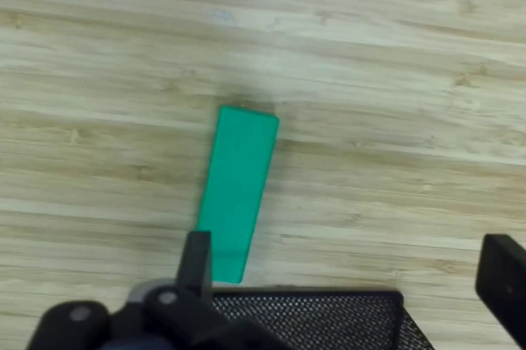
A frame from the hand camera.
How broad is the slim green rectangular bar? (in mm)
approx. 28 millimetres
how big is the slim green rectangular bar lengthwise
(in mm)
approx. 88 millimetres
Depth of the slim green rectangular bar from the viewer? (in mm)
approx. 234 millimetres
